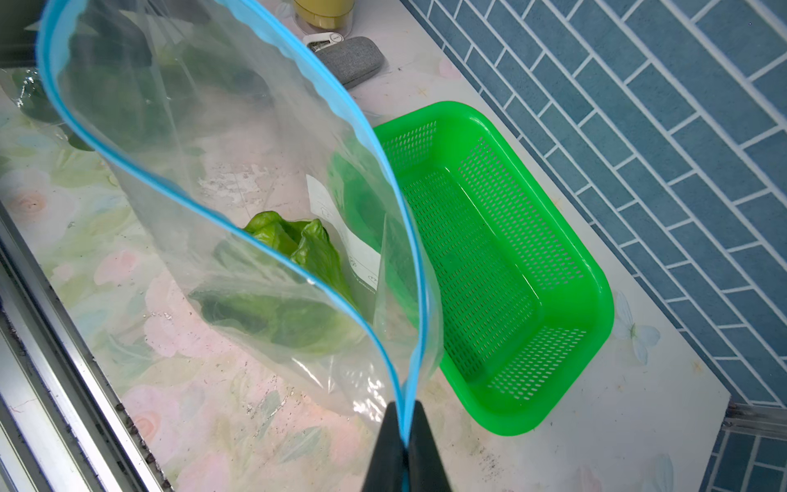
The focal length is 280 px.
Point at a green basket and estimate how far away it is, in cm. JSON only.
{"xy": [528, 311], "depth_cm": 44.6}
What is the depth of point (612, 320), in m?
0.366
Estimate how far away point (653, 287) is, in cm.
50.8
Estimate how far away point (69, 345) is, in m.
0.296
